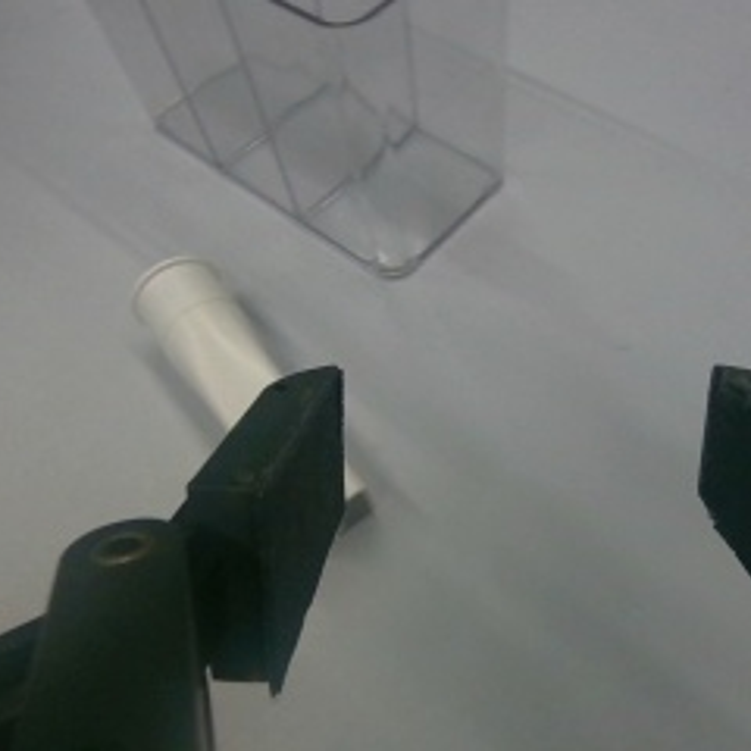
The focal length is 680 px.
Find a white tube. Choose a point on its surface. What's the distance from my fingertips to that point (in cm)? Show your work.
Where the fingertips would meet: pixel (515, 414), depth ~ 11.2 cm
White tube: pixel (183, 305), depth ~ 18.1 cm
Ahead = object depth - fingertip depth = 18.1 - 11.2 = 6.9 cm
Right of the fingertips ~ -8.3 cm
Down from the fingertips ~ -2.5 cm
Total distance = sqrt(ahead**2 + right**2 + down**2) = sqrt(6.9**2 + (-8.3)**2 + (-2.5)**2) = 11.1 cm
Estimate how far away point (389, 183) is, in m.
0.185
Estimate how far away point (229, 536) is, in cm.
6.8
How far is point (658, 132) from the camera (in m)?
0.242
